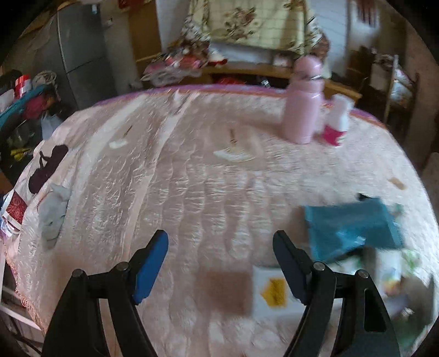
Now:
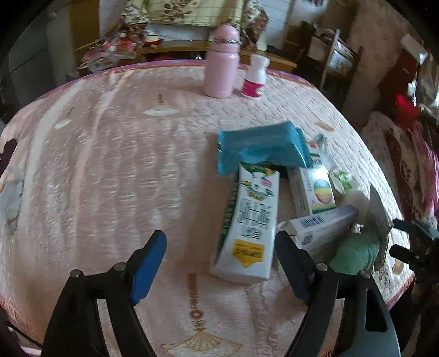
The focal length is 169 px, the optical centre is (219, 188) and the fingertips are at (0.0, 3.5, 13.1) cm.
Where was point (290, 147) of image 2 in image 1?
[383, 230]
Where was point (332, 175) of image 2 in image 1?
[401, 256]
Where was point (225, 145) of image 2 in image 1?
[315, 223]
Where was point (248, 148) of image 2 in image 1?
[341, 229]
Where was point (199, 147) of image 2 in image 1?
[278, 214]
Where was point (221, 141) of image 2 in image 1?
[310, 217]
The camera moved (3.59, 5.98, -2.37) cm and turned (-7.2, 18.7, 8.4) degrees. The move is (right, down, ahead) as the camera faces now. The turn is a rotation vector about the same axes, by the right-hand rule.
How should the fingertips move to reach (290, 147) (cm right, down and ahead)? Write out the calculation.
Same point in image 1: (383, 230)
Lens distortion: too large to triangulate
Depth by eye: about 18.4 cm
Right of the camera: about 8.5 cm
Down from the camera: about -4.9 cm
Offset = (right, down, depth) - fingertips = (8.5, -4.9, 18.4) - (0.0, 3.5, 13.1) = (8.5, -8.4, 5.3) cm
Between the fingers? no
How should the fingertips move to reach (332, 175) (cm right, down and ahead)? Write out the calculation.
Same point in image 1: (401, 256)
Lens distortion: too large to triangulate
Depth by eye: about 21.8 cm
Right of the camera: about 17.5 cm
Down from the camera: about -2.1 cm
Offset = (right, down, depth) - fingertips = (17.5, -2.1, 21.8) - (0.0, 3.5, 13.1) = (17.5, -5.6, 8.7) cm
Between the fingers? no
